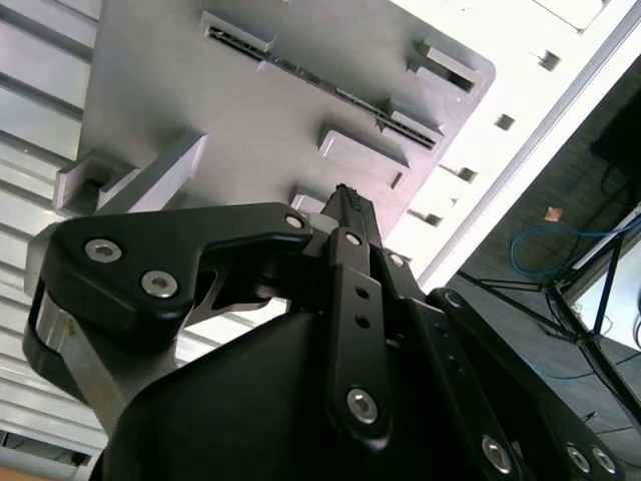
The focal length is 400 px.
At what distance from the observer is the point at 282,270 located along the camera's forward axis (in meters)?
0.114

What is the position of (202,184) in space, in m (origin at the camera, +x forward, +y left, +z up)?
(0.272, 0.080, 0.036)

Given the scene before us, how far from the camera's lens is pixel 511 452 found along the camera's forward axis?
0.069 m

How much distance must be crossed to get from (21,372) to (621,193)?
1425 millimetres

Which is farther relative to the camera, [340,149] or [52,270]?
[340,149]

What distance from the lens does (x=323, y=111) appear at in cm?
24.3

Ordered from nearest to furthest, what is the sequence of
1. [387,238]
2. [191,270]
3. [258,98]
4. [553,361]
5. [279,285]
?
[191,270]
[279,285]
[258,98]
[387,238]
[553,361]

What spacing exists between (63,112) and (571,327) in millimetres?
1187

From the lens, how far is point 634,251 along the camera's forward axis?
1.083 m

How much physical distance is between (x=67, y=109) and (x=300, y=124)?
15.4cm

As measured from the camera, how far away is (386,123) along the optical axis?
0.735 feet

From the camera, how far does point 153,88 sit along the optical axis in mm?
241

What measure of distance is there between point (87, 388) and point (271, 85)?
0.661 ft

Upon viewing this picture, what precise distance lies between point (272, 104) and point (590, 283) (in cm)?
125.3

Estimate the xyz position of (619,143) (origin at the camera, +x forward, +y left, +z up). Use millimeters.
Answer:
(1063, -813, 253)

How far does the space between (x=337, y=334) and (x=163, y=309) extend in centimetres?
3.3

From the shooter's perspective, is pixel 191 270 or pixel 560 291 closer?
pixel 191 270

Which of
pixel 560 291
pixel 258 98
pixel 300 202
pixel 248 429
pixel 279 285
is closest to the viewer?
pixel 248 429

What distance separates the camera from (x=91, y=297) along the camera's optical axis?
0.231ft

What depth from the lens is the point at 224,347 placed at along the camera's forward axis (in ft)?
0.246

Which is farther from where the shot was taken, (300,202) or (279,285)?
(300,202)

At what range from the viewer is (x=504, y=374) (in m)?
0.099

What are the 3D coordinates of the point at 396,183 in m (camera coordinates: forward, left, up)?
(0.253, -0.049, 0.034)
